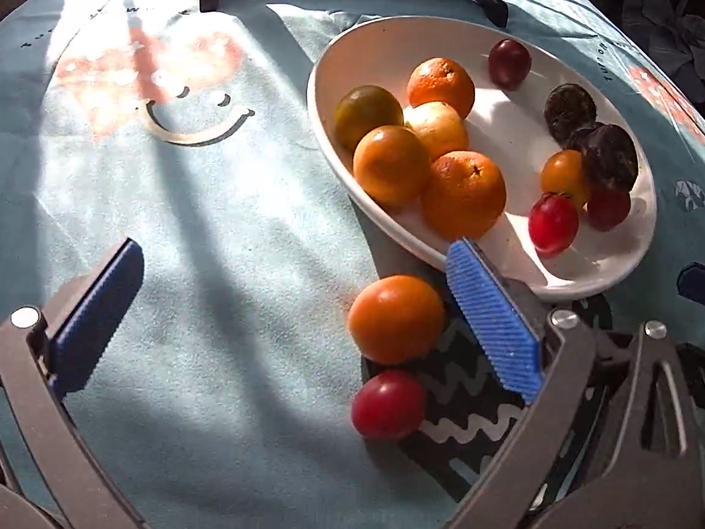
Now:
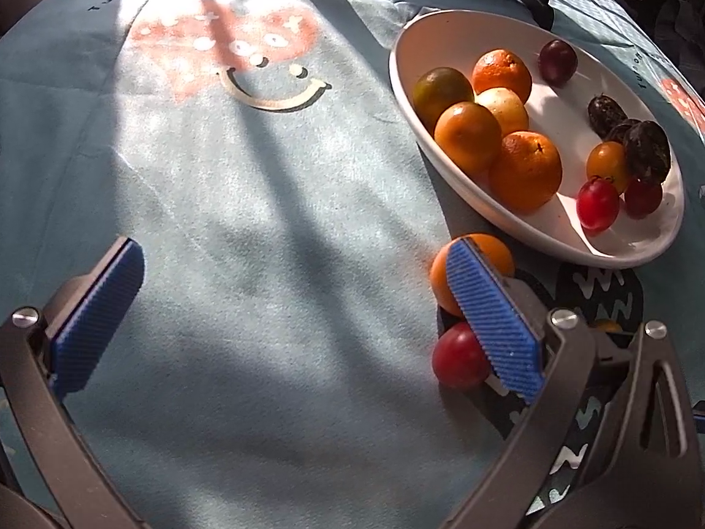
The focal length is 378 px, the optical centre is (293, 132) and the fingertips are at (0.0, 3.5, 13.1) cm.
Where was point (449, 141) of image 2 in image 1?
[366, 172]
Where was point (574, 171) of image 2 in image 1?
[527, 186]
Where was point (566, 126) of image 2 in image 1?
[520, 133]
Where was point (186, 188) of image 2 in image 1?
[99, 234]
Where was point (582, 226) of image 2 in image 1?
[535, 249]
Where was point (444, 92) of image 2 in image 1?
[365, 115]
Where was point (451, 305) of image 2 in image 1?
[376, 350]
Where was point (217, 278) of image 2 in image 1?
[128, 327]
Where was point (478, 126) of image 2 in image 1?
[399, 153]
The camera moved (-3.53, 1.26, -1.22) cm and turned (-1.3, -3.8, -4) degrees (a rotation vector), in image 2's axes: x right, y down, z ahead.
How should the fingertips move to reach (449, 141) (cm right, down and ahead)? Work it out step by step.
Match in image 1: (366, 172)
Lens distortion: too large to triangulate
Depth ≈ 17.9 cm
Right of the camera ≈ 7.9 cm
Down from the camera ≈ 0.5 cm
Offset = (right, down, depth) - fingertips = (7.9, 0.5, 17.9) - (0.0, 3.5, 13.1) = (7.9, -3.0, 4.8) cm
Would the fingertips close on that exact spot? no
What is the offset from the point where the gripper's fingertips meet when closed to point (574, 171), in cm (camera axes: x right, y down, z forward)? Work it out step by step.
Match in image 1: (527, 186)
Lens distortion: large, but it mostly cancels out here
Without the rotation = (527, 186) rotated by (1.3, 3.8, 4) degrees = (558, 197)
Disparity in y = 197 - 171 = 26 px
Pixels from centre = 197 - 132 = 65 px
Depth = (focal length · move down - pixels from centre · move ahead) / disparity = (378 · 1.26 - 65 · (-1.22)) / 26 = (476.28 - (-79.3)) / 26 = 555.58 / 26 = 21.4 cm
Right of the camera ≈ 20.0 cm
Down from the camera ≈ 2.8 cm
Offset = (right, down, depth) - fingertips = (20.0, 2.8, 21.4) - (0.0, 3.5, 13.1) = (20.0, -0.7, 8.3) cm
Would the fingertips close on that exact spot? no
